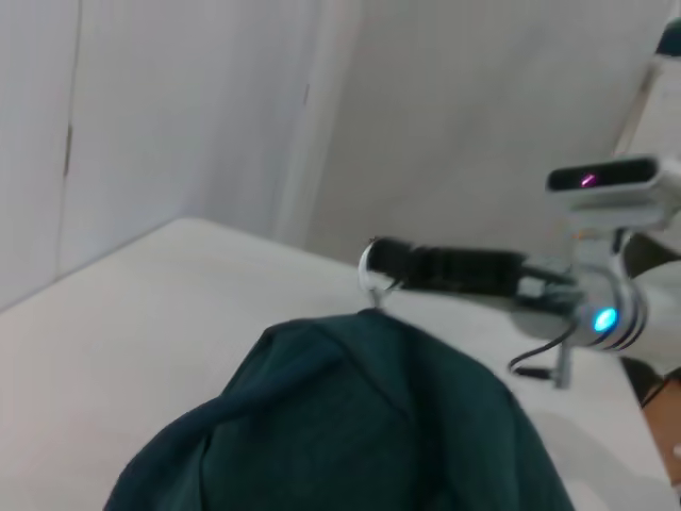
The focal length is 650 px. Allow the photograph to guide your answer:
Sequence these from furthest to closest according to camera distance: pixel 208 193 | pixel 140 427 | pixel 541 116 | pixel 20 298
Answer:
1. pixel 541 116
2. pixel 208 193
3. pixel 20 298
4. pixel 140 427

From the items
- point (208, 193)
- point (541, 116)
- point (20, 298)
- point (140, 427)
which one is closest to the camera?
point (140, 427)

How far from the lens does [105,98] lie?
0.575m

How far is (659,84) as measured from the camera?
1.287 metres

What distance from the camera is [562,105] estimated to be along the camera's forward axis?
4.440 feet

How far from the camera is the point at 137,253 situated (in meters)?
0.704

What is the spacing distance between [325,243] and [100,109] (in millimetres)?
1013

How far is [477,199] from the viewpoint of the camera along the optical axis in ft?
4.759

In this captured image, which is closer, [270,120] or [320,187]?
[270,120]

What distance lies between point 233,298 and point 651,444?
42.4 centimetres

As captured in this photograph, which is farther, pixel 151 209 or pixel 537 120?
pixel 537 120

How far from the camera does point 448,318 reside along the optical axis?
748 mm

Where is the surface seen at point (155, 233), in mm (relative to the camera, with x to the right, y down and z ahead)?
(-209, -29, 764)

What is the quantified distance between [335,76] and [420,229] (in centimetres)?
39.9

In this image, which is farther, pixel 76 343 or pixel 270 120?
pixel 270 120

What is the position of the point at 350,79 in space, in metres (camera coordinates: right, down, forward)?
(0.037, -0.393, 1.425)

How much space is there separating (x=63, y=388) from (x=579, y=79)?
3.911 ft

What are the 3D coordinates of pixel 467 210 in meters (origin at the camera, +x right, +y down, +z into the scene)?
(0.302, -0.109, 1.463)

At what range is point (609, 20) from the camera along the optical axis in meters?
1.283

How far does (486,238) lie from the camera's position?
1475 mm

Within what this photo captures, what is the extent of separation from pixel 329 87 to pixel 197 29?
664 millimetres

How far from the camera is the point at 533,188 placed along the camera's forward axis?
55.87 inches

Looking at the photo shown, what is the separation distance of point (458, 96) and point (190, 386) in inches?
41.41
